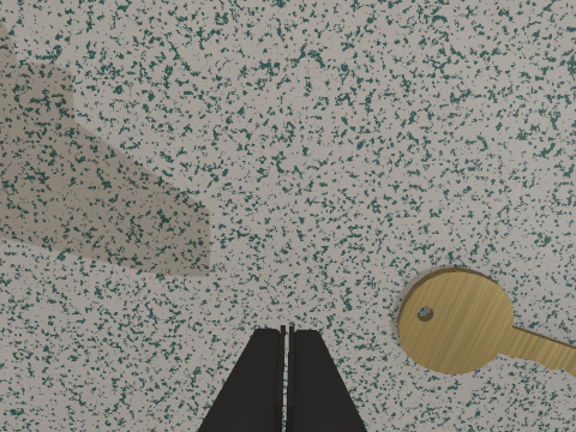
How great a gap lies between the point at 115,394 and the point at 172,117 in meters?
0.073

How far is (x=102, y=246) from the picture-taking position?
155 millimetres

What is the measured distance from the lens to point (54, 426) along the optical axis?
171 millimetres

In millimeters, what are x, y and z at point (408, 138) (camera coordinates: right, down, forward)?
(27, -17, 147)

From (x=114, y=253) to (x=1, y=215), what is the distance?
0.027m

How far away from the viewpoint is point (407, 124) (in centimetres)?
14.6

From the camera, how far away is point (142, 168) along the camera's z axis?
14.9 centimetres

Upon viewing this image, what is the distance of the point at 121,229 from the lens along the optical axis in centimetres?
15.4

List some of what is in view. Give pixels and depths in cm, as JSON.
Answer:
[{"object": "key", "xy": [478, 328], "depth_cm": 15.9}]

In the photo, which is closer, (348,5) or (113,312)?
(348,5)

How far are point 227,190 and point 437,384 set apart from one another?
7.3 cm

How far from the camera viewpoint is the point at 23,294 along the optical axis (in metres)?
0.159

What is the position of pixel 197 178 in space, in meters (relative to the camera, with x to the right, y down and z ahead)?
(-0.021, -0.009, 0.150)

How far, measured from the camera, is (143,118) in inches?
5.73

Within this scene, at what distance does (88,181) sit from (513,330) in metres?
0.107

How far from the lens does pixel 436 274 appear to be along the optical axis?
0.156 m

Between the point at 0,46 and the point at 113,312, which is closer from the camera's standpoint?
the point at 0,46
